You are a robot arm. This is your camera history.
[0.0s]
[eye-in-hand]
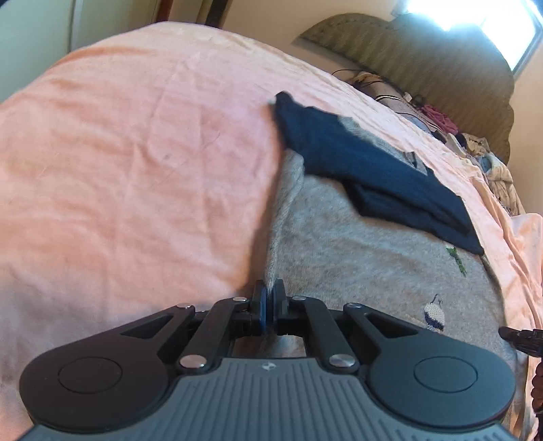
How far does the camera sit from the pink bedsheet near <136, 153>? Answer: 6.8 inches.
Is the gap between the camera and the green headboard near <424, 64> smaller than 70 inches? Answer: Yes.
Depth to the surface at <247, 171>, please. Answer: 8.3 inches.
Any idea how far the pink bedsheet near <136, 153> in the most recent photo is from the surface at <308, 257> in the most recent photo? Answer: 6.0 inches.
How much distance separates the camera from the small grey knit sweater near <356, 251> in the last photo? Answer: 8.0 inches.
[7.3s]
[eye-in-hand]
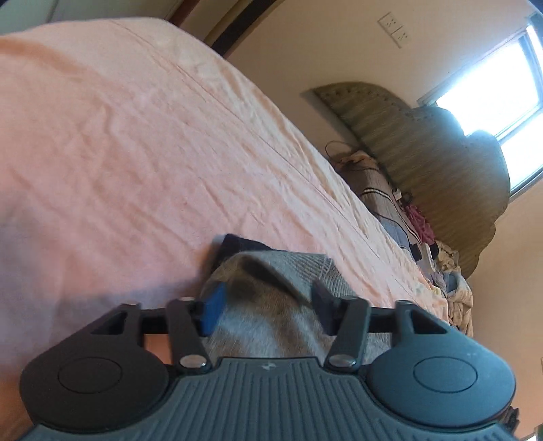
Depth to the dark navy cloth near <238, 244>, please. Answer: 7.6 inches.
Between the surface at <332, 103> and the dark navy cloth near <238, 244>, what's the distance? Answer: 43.3 inches.
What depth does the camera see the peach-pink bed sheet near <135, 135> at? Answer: 6.9 inches.
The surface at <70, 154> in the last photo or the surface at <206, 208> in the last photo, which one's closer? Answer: The surface at <70, 154> in the last photo.
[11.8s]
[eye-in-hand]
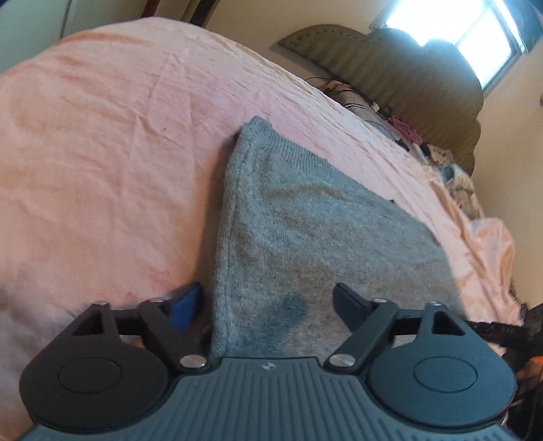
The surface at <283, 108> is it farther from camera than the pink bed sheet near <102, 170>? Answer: Yes.
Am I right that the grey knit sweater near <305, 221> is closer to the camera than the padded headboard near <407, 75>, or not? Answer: Yes.
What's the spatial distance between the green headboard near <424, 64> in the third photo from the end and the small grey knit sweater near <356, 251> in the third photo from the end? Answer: 60.5 inches.
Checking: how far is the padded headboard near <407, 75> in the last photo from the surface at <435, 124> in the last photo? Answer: 19.4 inches.
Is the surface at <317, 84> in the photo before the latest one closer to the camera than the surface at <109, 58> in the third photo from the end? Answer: No.
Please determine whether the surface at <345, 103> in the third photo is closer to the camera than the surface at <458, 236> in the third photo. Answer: No.
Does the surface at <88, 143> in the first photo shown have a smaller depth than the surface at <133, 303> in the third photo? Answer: No.
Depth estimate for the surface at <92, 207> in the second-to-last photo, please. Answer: 5.0 inches.
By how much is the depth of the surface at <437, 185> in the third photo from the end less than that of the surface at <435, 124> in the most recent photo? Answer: 43.7 inches.
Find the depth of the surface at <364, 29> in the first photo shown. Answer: 37.8 inches.
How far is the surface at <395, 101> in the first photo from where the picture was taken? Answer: 36.1 inches.
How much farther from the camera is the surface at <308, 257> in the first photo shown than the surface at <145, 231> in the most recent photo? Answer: 1.3 inches.
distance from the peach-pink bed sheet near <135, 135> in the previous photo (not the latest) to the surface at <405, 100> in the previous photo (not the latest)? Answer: 49.9 inches.
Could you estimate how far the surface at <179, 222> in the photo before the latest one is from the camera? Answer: 6.8 inches.
